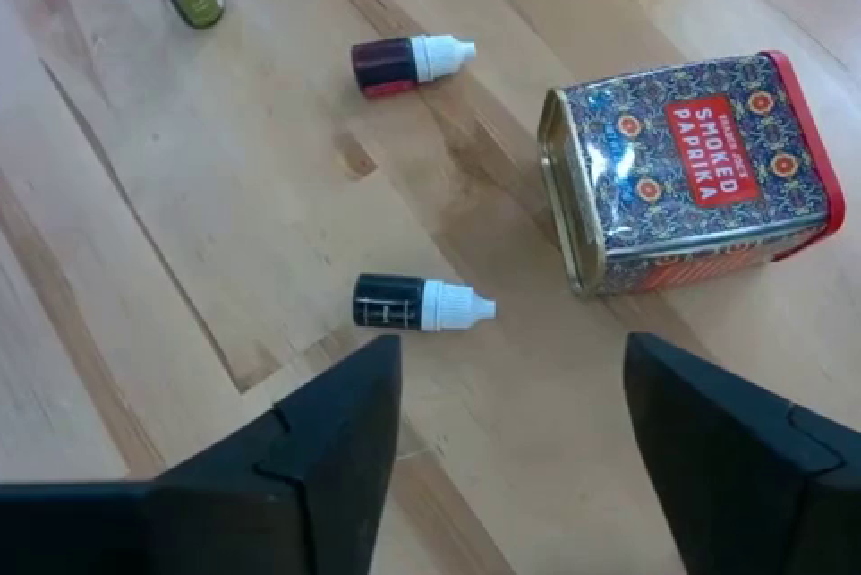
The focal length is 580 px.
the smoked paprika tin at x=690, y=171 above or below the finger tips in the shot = Above
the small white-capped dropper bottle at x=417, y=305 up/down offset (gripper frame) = Down: 2.5 cm
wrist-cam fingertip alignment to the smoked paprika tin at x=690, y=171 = Right: 5.8 cm and up: 2.1 cm
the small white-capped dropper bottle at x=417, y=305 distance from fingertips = 9.2 cm
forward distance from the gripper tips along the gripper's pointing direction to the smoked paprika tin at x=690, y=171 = 8.6 cm
